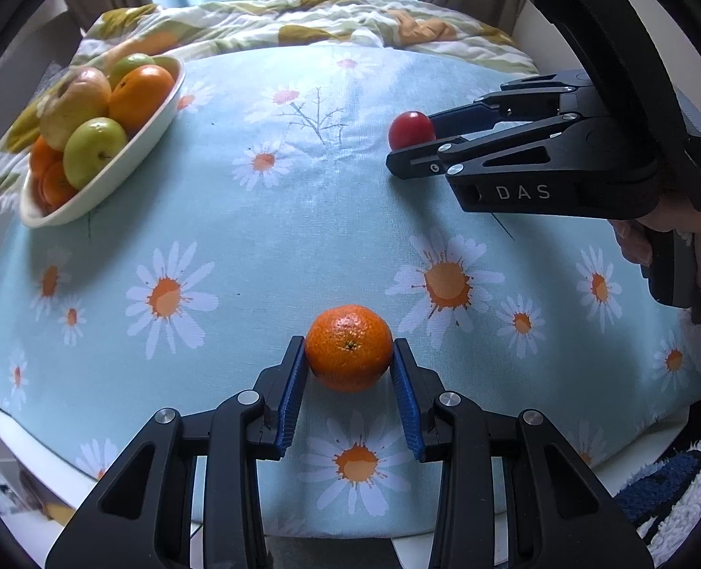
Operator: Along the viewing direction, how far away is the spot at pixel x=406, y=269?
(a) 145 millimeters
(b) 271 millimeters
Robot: a
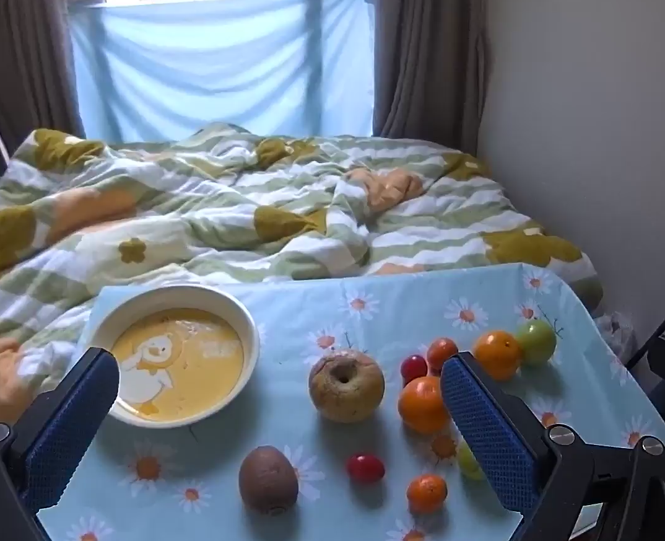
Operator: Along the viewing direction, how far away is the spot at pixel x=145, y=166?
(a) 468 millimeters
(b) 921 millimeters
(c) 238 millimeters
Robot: b
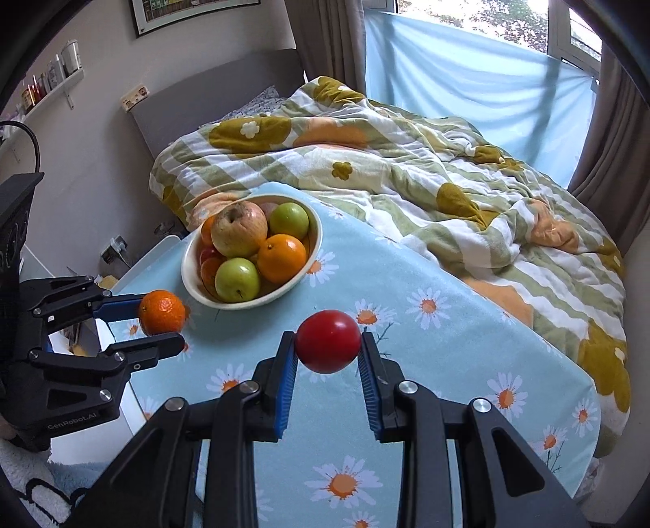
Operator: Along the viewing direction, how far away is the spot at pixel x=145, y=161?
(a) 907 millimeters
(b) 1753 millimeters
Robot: a
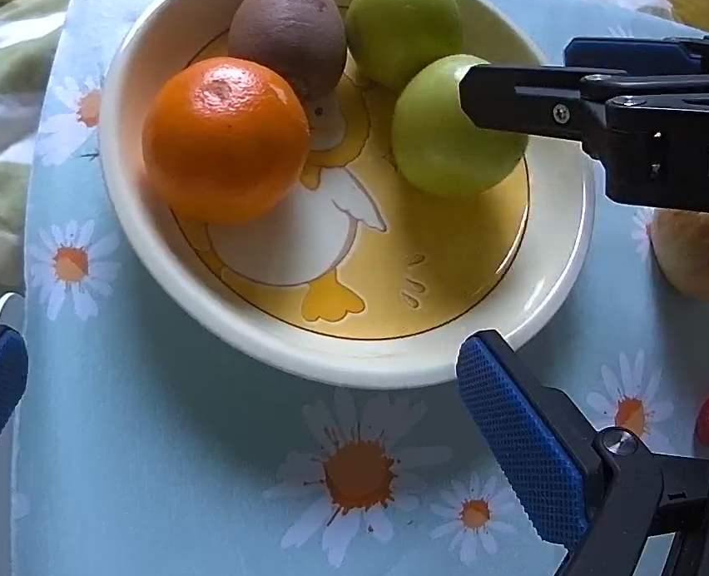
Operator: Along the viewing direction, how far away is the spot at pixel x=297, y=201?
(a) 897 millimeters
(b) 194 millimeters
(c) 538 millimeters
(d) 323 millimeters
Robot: b
